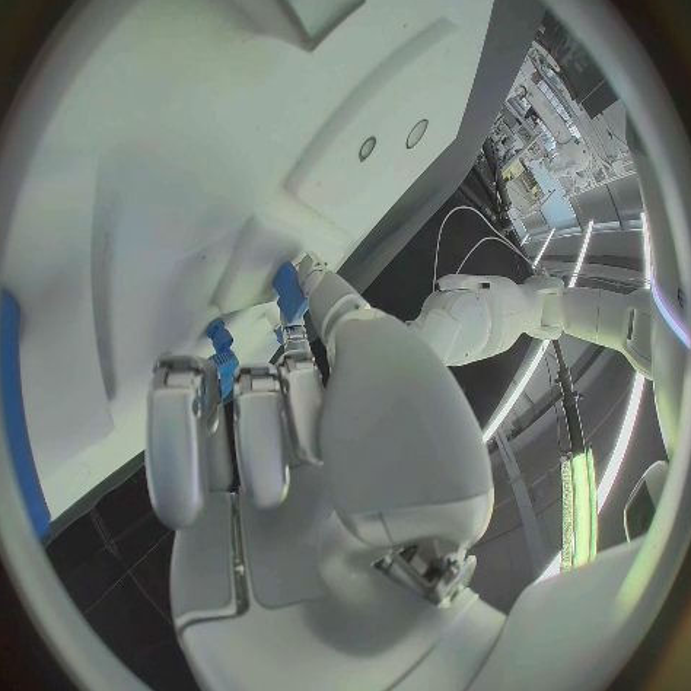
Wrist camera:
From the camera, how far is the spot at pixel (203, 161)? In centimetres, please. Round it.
Approx. 4 cm
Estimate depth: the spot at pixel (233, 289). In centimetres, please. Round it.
Approx. 10 cm
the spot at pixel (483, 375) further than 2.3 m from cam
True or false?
False
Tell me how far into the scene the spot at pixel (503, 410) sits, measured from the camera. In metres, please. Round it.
Approx. 1.85 m
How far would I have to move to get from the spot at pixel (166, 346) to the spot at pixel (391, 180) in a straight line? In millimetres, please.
Approx. 188 mm
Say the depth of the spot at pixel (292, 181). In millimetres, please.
Approx. 79 mm
